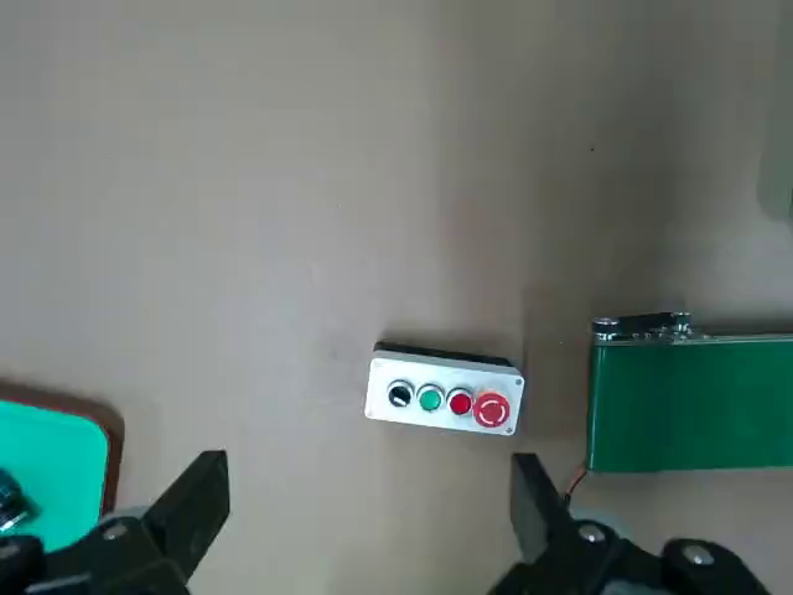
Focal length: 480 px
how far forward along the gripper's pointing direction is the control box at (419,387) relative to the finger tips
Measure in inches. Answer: 14.3 inches
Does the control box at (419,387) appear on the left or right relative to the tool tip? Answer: Right
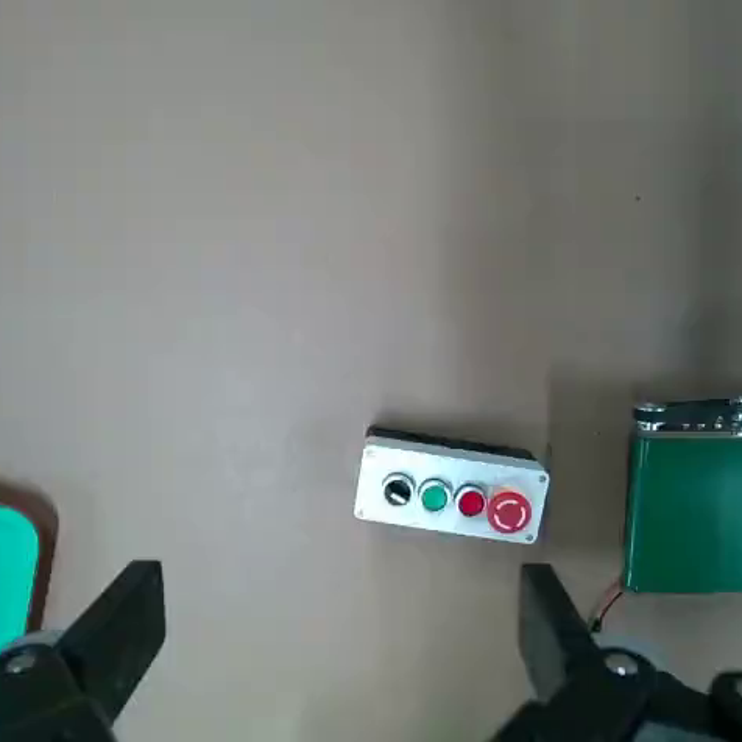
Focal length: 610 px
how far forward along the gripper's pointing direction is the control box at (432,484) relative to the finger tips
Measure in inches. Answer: 14.8 inches
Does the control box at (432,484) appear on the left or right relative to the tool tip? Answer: Right
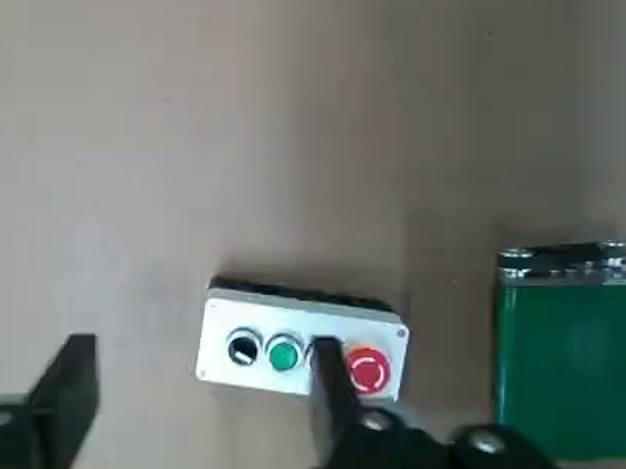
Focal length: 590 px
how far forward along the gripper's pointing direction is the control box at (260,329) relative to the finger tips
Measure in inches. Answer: 12.5 inches
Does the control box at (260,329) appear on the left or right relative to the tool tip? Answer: Right
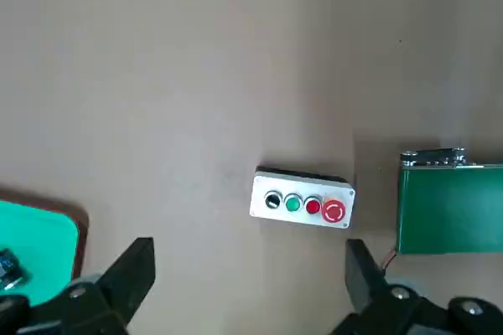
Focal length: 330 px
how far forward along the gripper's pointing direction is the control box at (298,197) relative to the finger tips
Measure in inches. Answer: 14.7 inches
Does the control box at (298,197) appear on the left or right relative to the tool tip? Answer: Right
